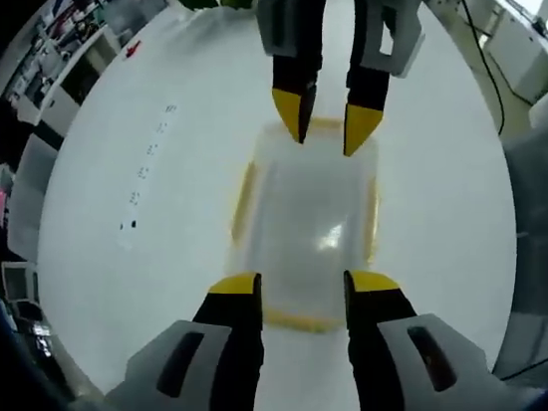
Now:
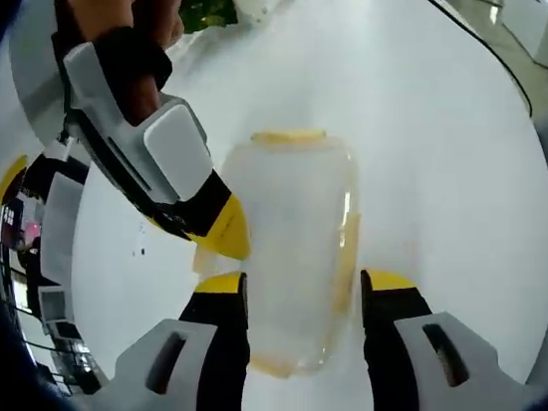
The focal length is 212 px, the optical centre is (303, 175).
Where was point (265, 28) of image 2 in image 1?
hidden
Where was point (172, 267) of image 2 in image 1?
[172, 240]
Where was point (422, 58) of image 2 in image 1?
[419, 77]
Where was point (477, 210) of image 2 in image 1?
[454, 203]
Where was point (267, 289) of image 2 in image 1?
[281, 259]
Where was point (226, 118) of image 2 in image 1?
[238, 98]
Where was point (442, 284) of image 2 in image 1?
[428, 257]
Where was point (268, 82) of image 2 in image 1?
hidden
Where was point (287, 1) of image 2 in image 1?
out of view
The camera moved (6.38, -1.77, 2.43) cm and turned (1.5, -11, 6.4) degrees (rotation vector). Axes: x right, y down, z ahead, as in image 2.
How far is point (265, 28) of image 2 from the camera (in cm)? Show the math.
Same point in image 1: hidden, so can't triangulate
Depth by eye ~ 40.1 cm
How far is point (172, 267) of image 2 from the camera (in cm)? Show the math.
Same point in image 1: (172, 240)
Lens distortion: too large to triangulate
Depth by eye ~ 22.6 cm
